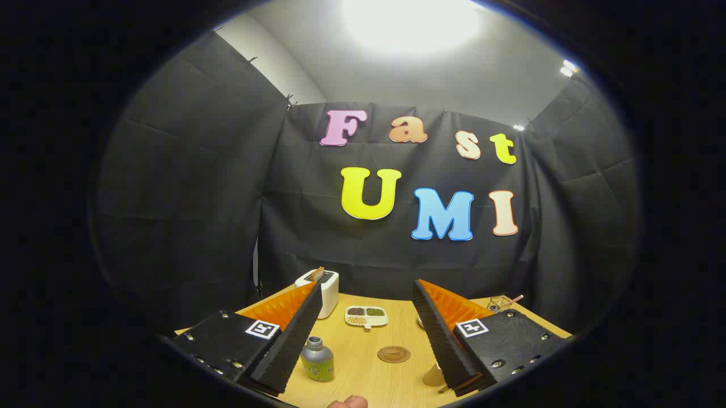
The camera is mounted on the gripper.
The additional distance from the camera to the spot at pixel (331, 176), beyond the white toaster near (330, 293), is 39.8 cm.
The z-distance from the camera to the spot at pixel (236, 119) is 69.5 cm.
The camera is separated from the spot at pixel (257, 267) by 91.9 cm.
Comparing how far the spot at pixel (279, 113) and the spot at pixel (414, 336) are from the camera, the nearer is the spot at pixel (414, 336).
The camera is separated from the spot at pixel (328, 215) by 94.6 cm.
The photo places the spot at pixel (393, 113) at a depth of 108.0 cm.
